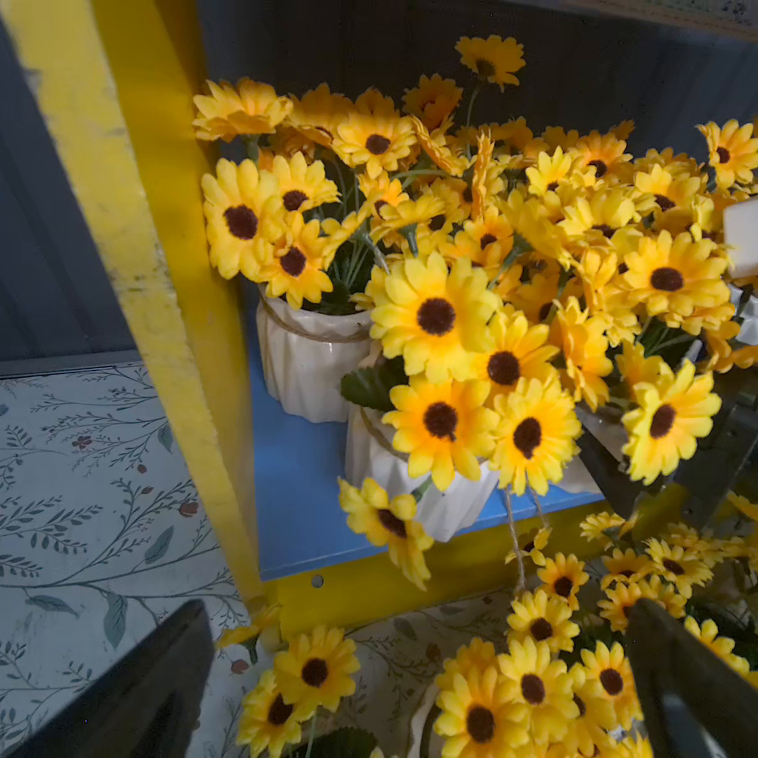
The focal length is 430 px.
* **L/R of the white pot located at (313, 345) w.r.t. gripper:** Left.
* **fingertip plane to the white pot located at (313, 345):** 15.7 centimetres.
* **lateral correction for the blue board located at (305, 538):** Left.
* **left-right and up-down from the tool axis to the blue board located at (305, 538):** 6.0 centimetres left / 8.9 centimetres down.
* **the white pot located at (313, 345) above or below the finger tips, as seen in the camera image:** Above.
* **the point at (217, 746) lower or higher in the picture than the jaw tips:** Lower.
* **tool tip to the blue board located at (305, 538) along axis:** 10.7 centimetres.
